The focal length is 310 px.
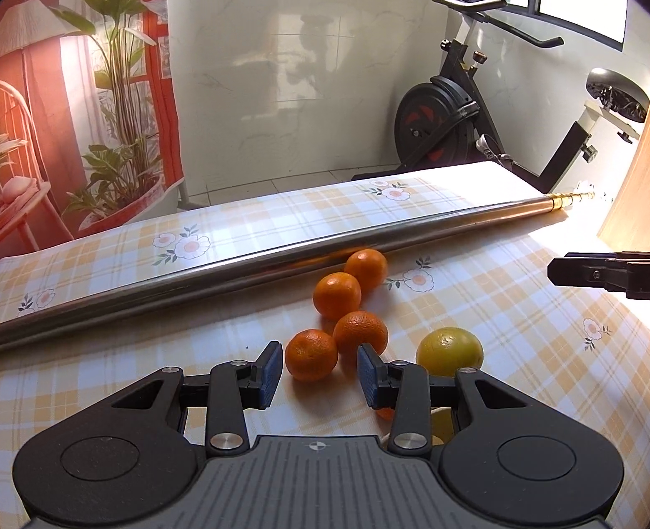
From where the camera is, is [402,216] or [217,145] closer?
[402,216]

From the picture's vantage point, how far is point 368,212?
373 millimetres

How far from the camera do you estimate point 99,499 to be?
0.107ft

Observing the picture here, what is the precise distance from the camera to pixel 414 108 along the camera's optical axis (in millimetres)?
1218

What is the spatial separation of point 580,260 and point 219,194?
1.37 meters

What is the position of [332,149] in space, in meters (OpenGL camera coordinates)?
(0.040, 0.564, -1.457)

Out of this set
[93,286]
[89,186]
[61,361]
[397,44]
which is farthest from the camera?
[397,44]

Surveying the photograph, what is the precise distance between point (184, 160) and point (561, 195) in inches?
50.55

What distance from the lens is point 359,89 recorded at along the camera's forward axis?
4.241 feet

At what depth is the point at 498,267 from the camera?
0.31 metres

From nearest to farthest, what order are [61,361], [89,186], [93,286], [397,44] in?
[61,361], [93,286], [89,186], [397,44]

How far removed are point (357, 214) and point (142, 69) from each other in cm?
81.9

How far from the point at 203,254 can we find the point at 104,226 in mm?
692

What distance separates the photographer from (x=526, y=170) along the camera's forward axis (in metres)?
0.84

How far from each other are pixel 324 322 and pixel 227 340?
78mm

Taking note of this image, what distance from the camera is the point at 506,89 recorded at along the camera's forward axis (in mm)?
1023

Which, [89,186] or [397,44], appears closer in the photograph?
[89,186]

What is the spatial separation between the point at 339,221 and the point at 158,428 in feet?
1.03

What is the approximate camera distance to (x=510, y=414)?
62mm

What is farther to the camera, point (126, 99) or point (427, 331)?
point (126, 99)

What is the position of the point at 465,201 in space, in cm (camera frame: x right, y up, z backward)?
(20.5, 9.2, -41.8)

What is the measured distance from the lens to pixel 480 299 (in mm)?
274

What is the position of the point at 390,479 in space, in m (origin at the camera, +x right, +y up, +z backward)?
(0.013, -0.040, -0.048)
